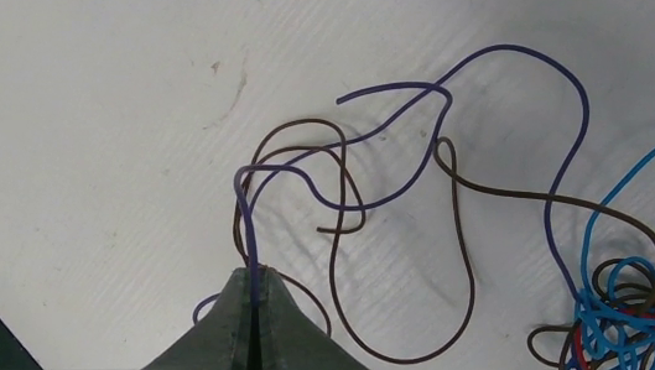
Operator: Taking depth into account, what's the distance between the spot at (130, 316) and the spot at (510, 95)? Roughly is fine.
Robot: Approx. 23 cm
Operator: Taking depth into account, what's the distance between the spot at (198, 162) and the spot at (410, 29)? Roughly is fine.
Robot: Approx. 12 cm
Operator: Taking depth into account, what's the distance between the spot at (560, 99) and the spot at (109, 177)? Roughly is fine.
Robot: Approx. 22 cm
